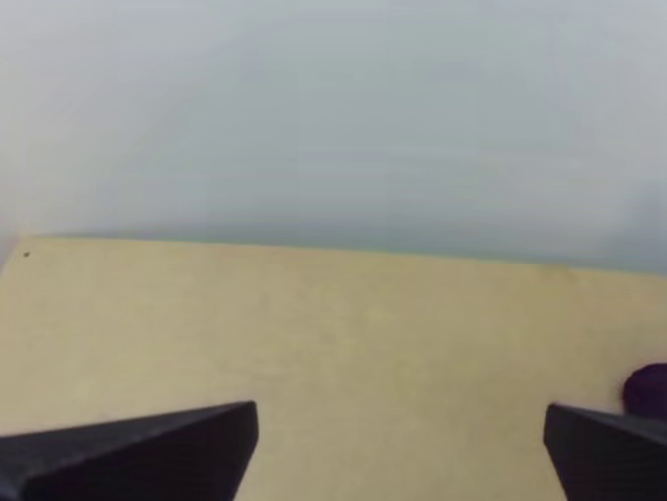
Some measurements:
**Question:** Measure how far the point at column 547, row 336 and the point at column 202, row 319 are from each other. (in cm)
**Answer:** Around 31.3 cm

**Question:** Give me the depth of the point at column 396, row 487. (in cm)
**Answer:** Around 31.5 cm

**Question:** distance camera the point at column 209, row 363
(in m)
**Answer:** Around 0.385 m

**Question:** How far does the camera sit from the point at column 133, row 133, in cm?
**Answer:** Around 41.1 cm

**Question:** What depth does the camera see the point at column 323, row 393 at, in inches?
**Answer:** Around 14.5 in

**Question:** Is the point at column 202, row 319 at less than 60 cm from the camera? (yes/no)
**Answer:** Yes

